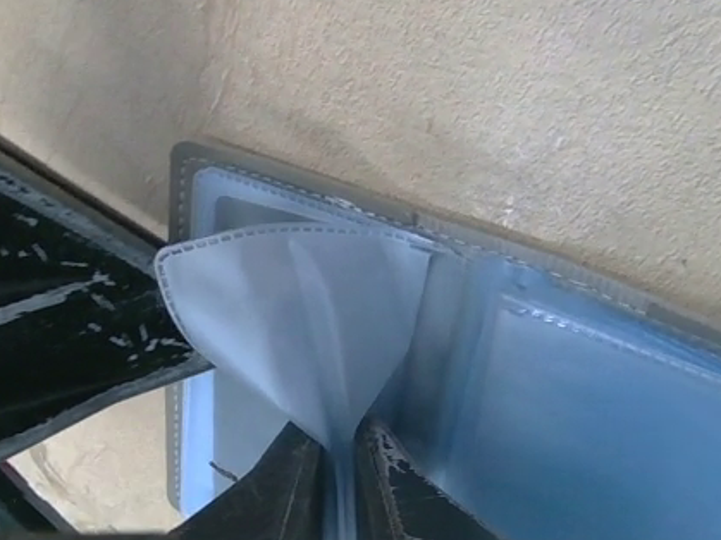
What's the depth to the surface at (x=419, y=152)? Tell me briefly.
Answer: Around 0.136m.
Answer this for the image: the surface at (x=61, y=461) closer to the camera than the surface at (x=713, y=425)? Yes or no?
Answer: no
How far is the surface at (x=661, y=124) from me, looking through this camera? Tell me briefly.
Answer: Looks like 0.113m.
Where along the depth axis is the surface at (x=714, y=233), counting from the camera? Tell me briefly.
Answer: Estimated at 0.114m.
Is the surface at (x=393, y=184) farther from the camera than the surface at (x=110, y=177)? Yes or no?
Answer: no
